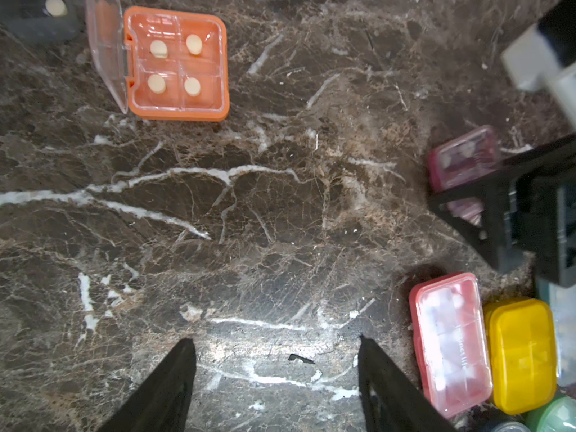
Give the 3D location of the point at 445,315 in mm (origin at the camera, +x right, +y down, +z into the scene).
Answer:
(139, 83, 223)

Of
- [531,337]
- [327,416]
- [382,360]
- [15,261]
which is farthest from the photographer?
[531,337]

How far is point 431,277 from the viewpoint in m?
0.241

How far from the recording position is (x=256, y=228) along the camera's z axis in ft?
0.641

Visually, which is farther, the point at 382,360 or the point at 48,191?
the point at 48,191

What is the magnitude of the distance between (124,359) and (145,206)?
0.349 feet

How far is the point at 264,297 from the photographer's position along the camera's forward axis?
198 mm

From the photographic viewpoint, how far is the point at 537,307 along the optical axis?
0.824ft

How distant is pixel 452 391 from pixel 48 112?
0.383 m

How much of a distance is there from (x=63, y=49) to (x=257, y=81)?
0.442 feet

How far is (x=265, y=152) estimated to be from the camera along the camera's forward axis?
0.197 m

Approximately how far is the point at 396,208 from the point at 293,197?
0.099 meters

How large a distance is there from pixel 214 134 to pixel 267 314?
142 mm

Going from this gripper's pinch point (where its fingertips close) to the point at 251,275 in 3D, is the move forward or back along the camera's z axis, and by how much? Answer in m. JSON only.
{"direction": "forward", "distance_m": 0.100}

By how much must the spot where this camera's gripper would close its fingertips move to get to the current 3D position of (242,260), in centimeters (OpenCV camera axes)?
(-3.2, -1.7, 9.7)

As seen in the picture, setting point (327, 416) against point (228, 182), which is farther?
point (327, 416)

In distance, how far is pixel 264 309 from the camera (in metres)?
0.198

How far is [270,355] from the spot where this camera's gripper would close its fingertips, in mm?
120

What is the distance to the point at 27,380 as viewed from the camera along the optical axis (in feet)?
0.509

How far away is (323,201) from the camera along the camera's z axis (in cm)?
21.1

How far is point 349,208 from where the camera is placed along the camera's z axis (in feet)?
0.712

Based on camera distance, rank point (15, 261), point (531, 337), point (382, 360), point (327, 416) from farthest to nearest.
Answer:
1. point (531, 337)
2. point (327, 416)
3. point (15, 261)
4. point (382, 360)

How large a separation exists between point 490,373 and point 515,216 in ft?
0.522

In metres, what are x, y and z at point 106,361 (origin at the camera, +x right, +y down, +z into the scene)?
(-0.131, 0.099, 0.168)

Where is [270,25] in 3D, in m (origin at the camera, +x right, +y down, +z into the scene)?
(-0.015, -0.146, 0.197)

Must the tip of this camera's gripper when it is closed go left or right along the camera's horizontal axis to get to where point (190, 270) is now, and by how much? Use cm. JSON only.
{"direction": "left", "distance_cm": 7.1}

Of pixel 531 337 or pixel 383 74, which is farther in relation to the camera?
pixel 531 337
